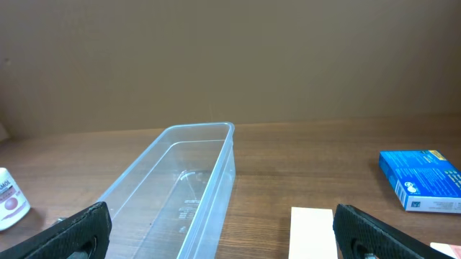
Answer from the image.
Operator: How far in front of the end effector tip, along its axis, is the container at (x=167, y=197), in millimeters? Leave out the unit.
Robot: 247
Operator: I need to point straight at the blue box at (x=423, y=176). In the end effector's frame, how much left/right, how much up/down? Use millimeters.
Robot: 269 right, 123 down
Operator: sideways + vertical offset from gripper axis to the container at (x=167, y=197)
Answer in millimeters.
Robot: 108 left, 207 down
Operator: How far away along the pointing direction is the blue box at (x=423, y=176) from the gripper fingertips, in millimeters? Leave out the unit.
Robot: 195
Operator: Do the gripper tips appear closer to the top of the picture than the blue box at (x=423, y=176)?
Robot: no
